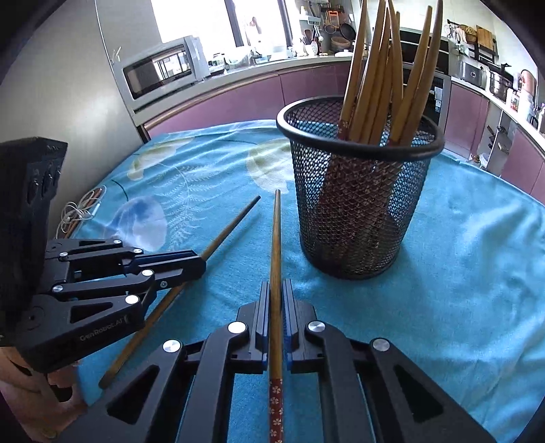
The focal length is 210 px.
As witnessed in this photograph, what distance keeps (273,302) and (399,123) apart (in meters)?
0.12

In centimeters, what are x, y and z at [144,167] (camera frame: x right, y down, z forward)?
(-24.9, -13.1, 33.3)

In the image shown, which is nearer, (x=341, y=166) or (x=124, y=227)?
(x=341, y=166)

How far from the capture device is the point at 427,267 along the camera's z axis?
0.12m

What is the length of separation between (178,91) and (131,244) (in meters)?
0.86

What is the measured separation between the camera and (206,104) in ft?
2.15

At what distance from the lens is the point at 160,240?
0.640ft

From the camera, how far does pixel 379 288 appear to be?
12.5 centimetres

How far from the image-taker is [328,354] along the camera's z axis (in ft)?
0.21

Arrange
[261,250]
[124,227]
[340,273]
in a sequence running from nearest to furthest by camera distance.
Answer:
[340,273], [261,250], [124,227]

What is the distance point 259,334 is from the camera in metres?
0.08

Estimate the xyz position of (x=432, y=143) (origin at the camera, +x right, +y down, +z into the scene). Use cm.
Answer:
(6.5, -3.8, 6.1)

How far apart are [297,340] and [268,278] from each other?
0.246 ft

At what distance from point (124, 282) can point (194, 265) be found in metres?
0.06

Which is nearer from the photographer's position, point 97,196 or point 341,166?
point 341,166

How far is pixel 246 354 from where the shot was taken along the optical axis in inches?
2.68

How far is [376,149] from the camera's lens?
6.2 centimetres
